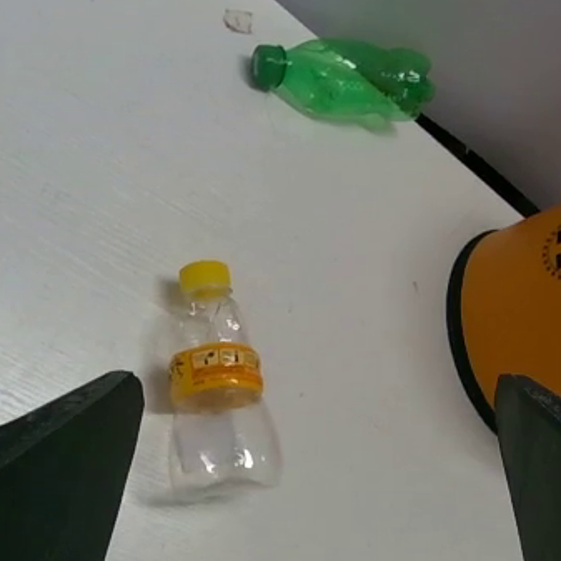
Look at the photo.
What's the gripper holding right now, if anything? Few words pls Nothing, it's empty
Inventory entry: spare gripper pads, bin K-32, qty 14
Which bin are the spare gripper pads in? The spare gripper pads are in bin K-32.
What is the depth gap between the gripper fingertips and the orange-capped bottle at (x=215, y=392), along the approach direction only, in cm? 12.3
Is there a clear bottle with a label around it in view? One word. Yes
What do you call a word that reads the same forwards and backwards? It's called a palindrome.
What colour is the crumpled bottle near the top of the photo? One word Green
